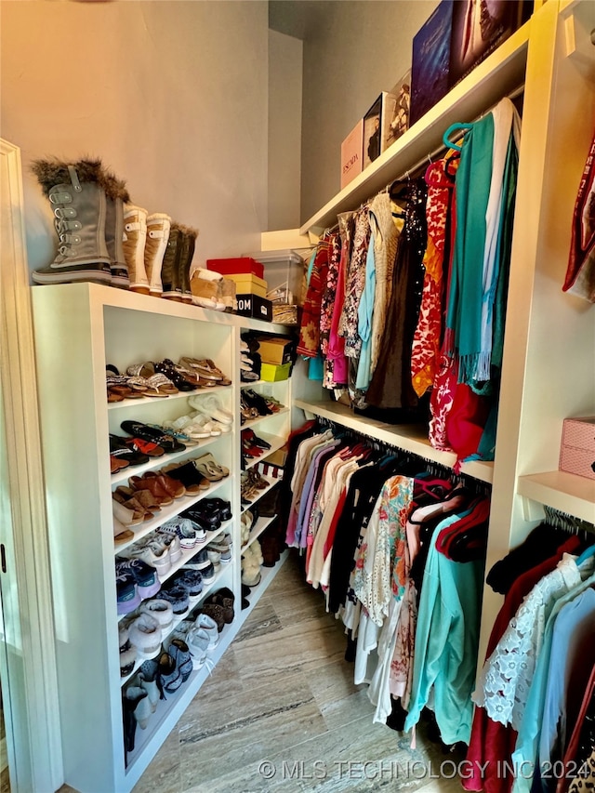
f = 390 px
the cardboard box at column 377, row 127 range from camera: 1.517 m.
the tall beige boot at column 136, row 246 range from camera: 1.206 m.
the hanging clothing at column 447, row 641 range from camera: 1.135 m.
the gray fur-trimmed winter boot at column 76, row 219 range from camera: 1.084 m.
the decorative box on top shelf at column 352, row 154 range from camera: 1.697 m.
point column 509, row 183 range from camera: 0.969 m.
